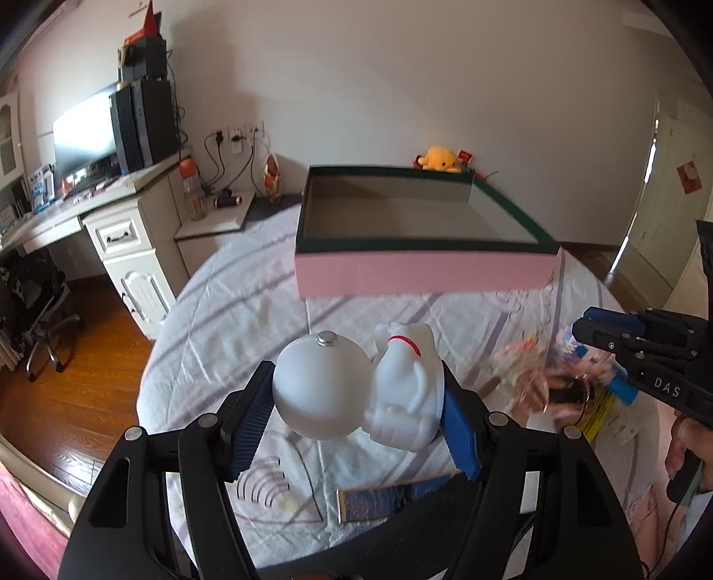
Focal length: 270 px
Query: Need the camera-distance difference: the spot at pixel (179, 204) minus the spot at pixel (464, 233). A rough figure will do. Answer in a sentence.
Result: Seen from the camera, the spot at pixel (179, 204) lies further off than the spot at pixel (464, 233) by about 60 cm.
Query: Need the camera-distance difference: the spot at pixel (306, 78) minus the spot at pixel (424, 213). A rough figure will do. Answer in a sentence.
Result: Seen from the camera, the spot at pixel (306, 78) lies further off than the spot at pixel (424, 213) by about 55 cm.
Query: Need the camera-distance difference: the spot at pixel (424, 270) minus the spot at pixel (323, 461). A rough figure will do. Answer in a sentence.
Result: Seen from the camera, the spot at pixel (424, 270) lies further off than the spot at pixel (323, 461) by about 10 cm.
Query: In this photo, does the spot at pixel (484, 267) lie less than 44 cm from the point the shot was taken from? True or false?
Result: True
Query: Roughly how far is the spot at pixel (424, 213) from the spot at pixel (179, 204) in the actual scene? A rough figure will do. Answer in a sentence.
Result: The spot at pixel (424, 213) and the spot at pixel (179, 204) sit about 103 cm from each other.
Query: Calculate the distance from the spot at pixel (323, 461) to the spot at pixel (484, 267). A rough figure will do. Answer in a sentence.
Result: Going straight from the spot at pixel (323, 461) to the spot at pixel (484, 267) covers 22 cm.
